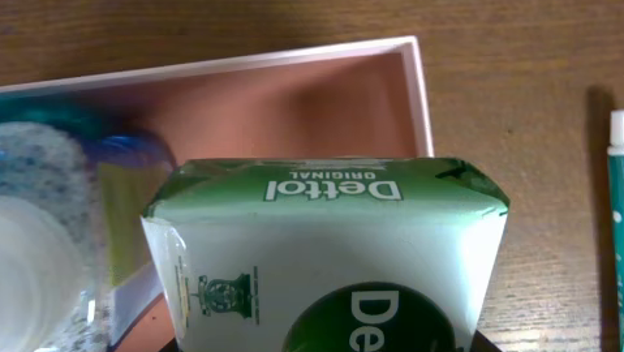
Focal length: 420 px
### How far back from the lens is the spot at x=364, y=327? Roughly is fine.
7 cm

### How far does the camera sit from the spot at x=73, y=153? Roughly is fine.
13 cm

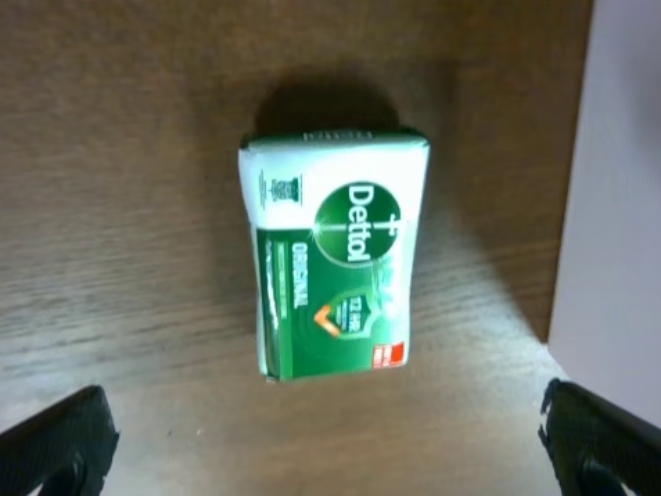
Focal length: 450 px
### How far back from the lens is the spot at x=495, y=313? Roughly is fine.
20 cm

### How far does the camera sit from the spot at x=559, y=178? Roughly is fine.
17 cm

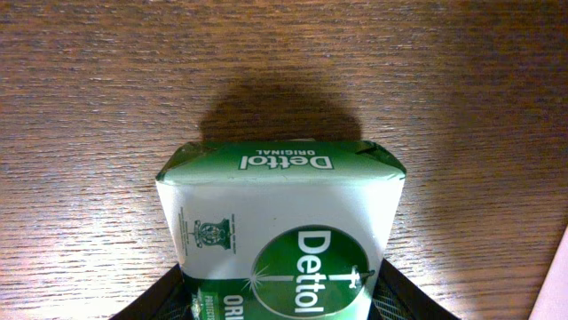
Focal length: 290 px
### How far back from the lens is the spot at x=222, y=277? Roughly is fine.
7 cm

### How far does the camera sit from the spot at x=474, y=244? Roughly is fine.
10 cm

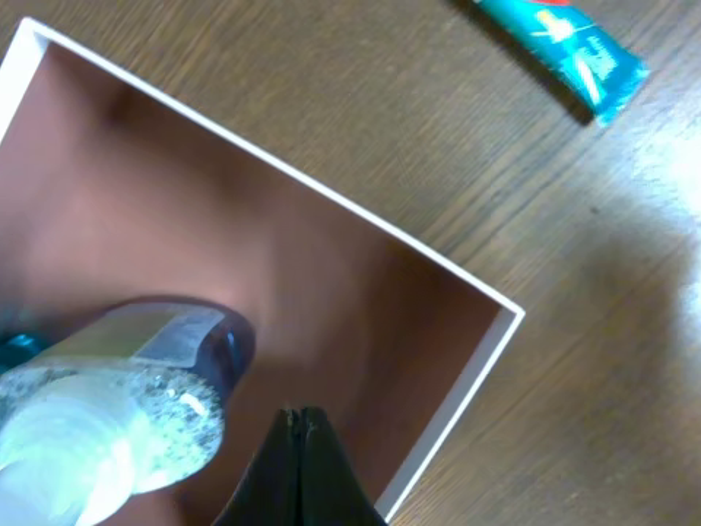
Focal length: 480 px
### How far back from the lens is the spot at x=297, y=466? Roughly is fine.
7 cm

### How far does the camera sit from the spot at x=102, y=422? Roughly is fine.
14 cm

